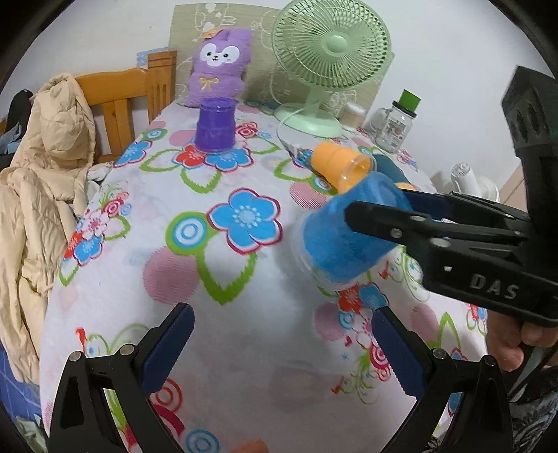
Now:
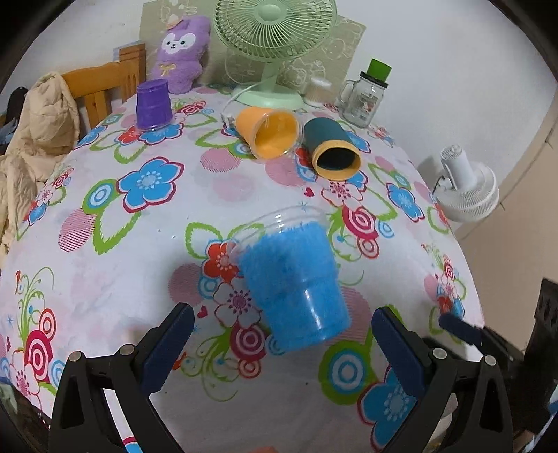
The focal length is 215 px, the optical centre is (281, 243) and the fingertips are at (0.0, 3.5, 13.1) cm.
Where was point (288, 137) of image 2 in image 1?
[359, 174]
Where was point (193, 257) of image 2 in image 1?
[327, 296]
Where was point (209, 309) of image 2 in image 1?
[352, 338]
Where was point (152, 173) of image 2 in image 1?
[247, 208]
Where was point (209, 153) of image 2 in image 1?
[294, 187]
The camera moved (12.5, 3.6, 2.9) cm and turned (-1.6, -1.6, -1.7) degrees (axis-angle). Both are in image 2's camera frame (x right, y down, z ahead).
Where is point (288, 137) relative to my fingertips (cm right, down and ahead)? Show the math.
In image 1: (359, 174)
Lens distortion: too large to triangulate
Depth by eye ≈ 27.6 cm
Right of the camera ≈ 1.1 cm
Down from the camera ≈ -15.0 cm
Offset = (right, down, depth) - fingertips = (1.1, -15.0, 27.6) - (0.0, 3.5, 13.1) = (1.1, -18.5, 14.5) cm
Would the fingertips close on that exact spot? no
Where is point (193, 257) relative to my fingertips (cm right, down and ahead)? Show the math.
In image 1: (327, 296)
Lens distortion: small
Without the rotation = (327, 296) rotated by (1.6, 1.6, 1.7) degrees = (331, 291)
Parallax in x = 331 - 193 = 138 px
Pixels from centre = 331 - 281 = 50 px
Depth = (focal length * move right - pixels from centre * move ahead) / parallax = (215 * 12.5 - 50 * 2.9) / 138 = (2687.5 - 145) / 138 = 2542.5 / 138 = 18.4 cm
Right of the camera ≈ -8.0 cm
Down from the camera ≈ 1.3 cm
Offset = (right, down, depth) - fingertips = (-8.0, 1.3, 18.4) - (0.0, 3.5, 13.1) = (-8.0, -2.2, 5.3) cm
Would the fingertips close on that exact spot? no
